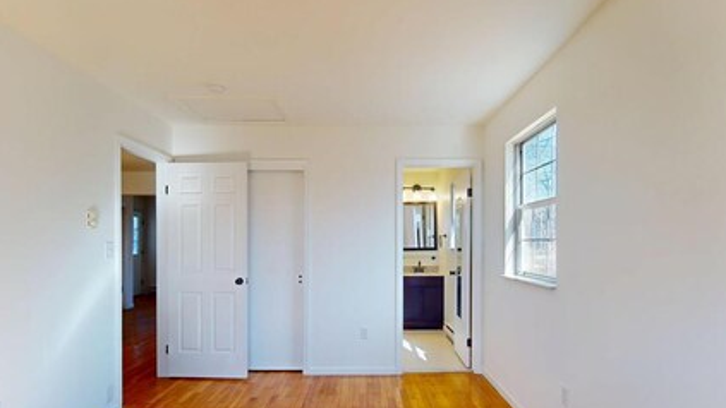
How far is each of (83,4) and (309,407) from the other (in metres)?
2.86

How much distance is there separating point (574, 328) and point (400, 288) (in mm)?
1987

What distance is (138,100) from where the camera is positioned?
3.56 metres

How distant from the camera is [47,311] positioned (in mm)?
2533

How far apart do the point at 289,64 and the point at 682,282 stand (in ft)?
7.68

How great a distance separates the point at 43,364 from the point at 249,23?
2.22m

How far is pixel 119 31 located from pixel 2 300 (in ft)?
4.96

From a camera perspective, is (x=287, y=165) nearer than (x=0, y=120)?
No

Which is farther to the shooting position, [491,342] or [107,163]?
[491,342]

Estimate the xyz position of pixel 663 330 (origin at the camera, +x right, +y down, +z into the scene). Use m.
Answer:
(1.13, 0.48, 1.61)

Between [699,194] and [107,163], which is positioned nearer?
[699,194]

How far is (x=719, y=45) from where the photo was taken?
55.9 inches

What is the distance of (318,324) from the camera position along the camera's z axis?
4121mm

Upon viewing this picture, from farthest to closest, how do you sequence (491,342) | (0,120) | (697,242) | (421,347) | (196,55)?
(421,347)
(491,342)
(196,55)
(0,120)
(697,242)

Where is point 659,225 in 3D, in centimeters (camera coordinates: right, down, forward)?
(113, 9, 167)

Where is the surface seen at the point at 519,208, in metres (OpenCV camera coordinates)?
(1.22, 0.05, 3.43)

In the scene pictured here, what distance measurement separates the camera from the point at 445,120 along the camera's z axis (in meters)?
4.12

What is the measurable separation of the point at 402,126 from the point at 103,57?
2.44 metres

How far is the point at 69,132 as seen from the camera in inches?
111

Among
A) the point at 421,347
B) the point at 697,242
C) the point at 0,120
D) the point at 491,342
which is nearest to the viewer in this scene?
the point at 697,242

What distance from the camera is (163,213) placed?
4.14 meters

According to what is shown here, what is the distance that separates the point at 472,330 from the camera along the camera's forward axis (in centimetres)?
415

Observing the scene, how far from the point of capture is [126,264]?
845 cm
